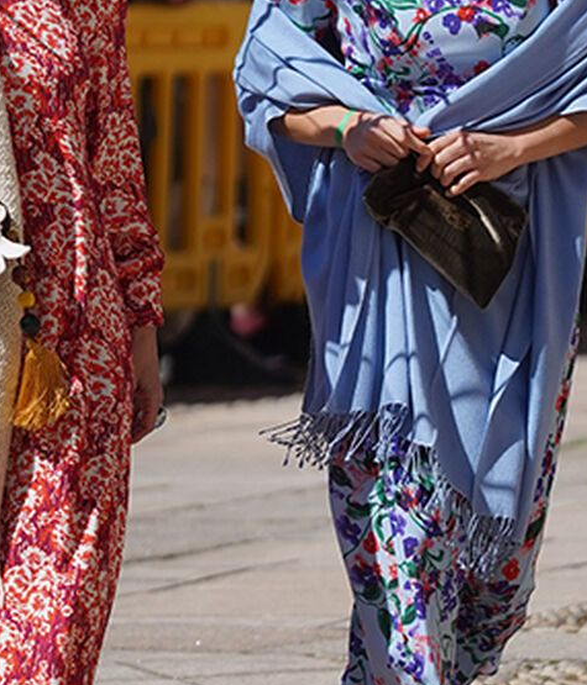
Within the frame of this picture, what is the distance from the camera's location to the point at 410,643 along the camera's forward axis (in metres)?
7.21

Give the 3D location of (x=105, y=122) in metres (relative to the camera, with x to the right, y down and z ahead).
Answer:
(-0.26, -0.31, 6.99)

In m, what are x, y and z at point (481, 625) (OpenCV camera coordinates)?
(0.28, 0.42, 7.47)

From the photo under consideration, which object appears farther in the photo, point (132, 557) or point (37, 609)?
point (132, 557)

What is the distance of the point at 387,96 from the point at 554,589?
3.59 meters

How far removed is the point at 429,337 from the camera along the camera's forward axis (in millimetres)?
7299

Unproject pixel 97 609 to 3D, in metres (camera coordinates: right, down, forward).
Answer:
(-0.27, 0.36, 6.75)

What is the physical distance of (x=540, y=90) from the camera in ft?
23.8

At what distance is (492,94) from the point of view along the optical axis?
7226 millimetres

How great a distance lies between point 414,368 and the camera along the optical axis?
726 centimetres

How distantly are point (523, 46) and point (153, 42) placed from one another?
26.2 feet

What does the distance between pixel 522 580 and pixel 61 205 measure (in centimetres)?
103

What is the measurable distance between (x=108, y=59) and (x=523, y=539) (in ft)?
3.16

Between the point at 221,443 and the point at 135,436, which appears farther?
the point at 221,443

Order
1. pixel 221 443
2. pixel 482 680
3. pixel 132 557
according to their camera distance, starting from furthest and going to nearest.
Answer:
pixel 221 443
pixel 132 557
pixel 482 680

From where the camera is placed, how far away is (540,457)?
7.29m

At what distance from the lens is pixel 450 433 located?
7.25 m

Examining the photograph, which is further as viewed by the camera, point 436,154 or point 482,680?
point 482,680

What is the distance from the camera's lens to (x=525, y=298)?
24.0 feet

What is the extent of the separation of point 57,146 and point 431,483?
82cm

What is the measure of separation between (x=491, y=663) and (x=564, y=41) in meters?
0.96

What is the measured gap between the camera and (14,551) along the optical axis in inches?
263

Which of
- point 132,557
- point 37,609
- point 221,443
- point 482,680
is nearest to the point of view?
point 37,609
